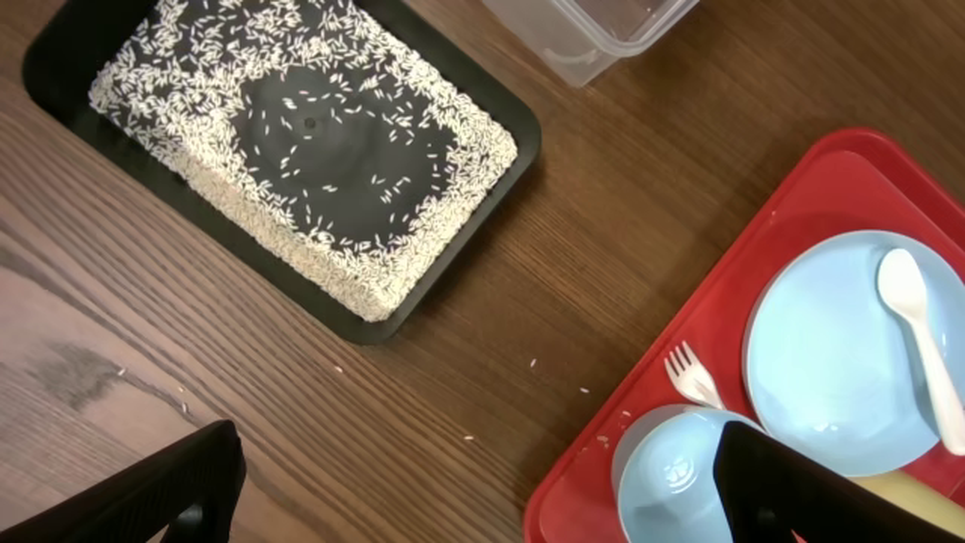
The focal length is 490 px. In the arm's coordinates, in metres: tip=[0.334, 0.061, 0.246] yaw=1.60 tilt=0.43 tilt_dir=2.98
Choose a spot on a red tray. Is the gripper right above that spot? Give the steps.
Red tray: at (855, 187)
Where the gripper would land: (449, 306)
Error right in the image ≈ 0.310 m
Error up in the image ≈ 0.092 m
Image right, in the arm's axes = (cos(yaw), sin(yaw)) = (cos(1.60), sin(1.60)) = (-0.029, 1.000)
Image up, in the arm's axes = (-sin(yaw), cos(yaw)) = (-1.000, -0.029)
Move = error right * image right + error up * image up = 0.310 * (-0.029, 1.000) + 0.092 * (-1.000, -0.029) = (-0.101, 0.307) m
Goal = tip + move = (0.334, 0.061) + (-0.101, 0.307) = (0.233, 0.368) m
Length of the move = sqrt((-0.101)^2 + 0.307^2) = 0.323 m
Lined up (within 0.02 m)? 0.323 >= 0.02, so no
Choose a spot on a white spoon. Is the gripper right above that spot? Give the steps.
White spoon: at (902, 291)
Where the gripper would land: (449, 306)
Error right in the image ≈ 0.341 m
Error up in the image ≈ 0.013 m
Image right, in the arm's axes = (cos(yaw), sin(yaw)) = (cos(1.60), sin(1.60)) = (-0.029, 1.000)
Image up, in the arm's axes = (-sin(yaw), cos(yaw)) = (-1.000, -0.029)
Move = error right * image right + error up * image up = 0.341 * (-0.029, 1.000) + 0.013 * (-1.000, -0.029) = (-0.023, 0.341) m
Goal = tip + move = (0.334, 0.061) + (-0.023, 0.341) = (0.311, 0.402) m
Length of the move = sqrt((-0.023)^2 + 0.341^2) = 0.342 m
Lined up (within 0.02 m)? 0.342 >= 0.02, so no
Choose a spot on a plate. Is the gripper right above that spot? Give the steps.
Plate: at (833, 364)
Where the gripper would land: (449, 306)
Error right in the image ≈ 0.295 m
Error up in the image ≈ -0.044 m
Image right, in the arm's axes = (cos(yaw), sin(yaw)) = (cos(1.60), sin(1.60)) = (-0.029, 1.000)
Image up, in the arm's axes = (-sin(yaw), cos(yaw)) = (-1.000, -0.029)
Move = error right * image right + error up * image up = 0.295 * (-0.029, 1.000) + (-0.044) * (-1.000, -0.029) = (0.035, 0.296) m
Goal = tip + move = (0.334, 0.061) + (0.035, 0.296) = (0.369, 0.357) m
Length of the move = sqrt(0.035^2 + 0.296^2) = 0.298 m
Lined up (within 0.02 m)? 0.298 >= 0.02, so no
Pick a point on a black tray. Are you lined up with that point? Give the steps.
Black tray: at (88, 30)
Where the gripper would land: (449, 306)
Error right in the image ≈ -0.226 m
Error up in the image ≈ 0.174 m
Image right, in the arm's axes = (cos(yaw), sin(yaw)) = (cos(1.60), sin(1.60)) = (-0.029, 1.000)
Image up, in the arm's axes = (-sin(yaw), cos(yaw)) = (-1.000, -0.029)
Move = error right * image right + error up * image up = -0.226 * (-0.029, 1.000) + 0.174 * (-1.000, -0.029) = (-0.167, -0.231) m
Goal = tip + move = (0.334, 0.061) + (-0.167, -0.231) = (0.167, -0.170) m
Length of the move = sqrt((-0.167)^2 + (-0.231)^2) = 0.285 m
Lined up (within 0.02 m)? 0.285 >= 0.02, so no
